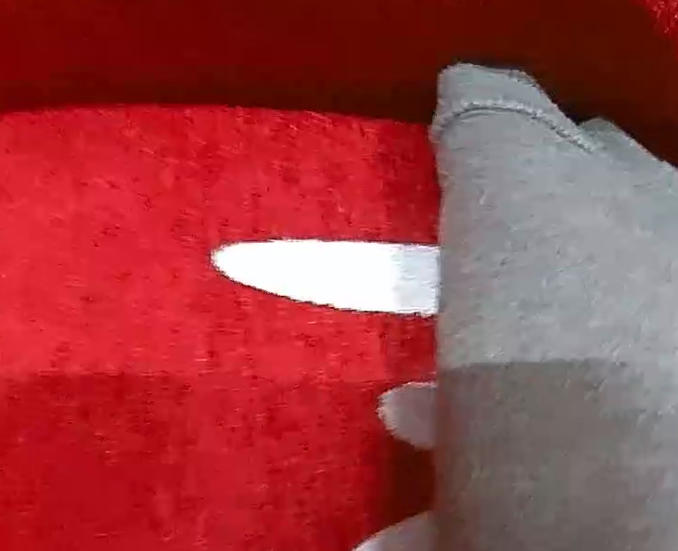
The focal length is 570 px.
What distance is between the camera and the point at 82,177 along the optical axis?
0.189 m

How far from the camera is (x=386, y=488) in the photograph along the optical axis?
15.3cm

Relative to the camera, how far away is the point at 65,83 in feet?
0.595

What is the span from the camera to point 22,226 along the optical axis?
182mm

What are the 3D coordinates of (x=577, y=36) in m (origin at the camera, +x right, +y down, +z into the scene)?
(0.065, -0.074, 0.146)

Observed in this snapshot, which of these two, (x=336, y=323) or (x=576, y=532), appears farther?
(x=336, y=323)

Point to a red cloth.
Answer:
(40,402)

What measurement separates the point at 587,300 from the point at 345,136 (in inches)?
4.24

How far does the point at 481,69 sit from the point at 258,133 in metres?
0.080

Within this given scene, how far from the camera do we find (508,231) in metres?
0.143

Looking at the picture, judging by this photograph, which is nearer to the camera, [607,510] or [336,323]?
[607,510]

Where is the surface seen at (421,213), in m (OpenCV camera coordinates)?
(0.027, -0.021, 0.192)

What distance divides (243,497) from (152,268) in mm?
78

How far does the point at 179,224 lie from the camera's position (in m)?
0.184

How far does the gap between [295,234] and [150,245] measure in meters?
0.048

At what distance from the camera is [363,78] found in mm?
182

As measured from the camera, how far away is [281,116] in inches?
7.98

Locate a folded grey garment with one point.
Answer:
(652, 448)
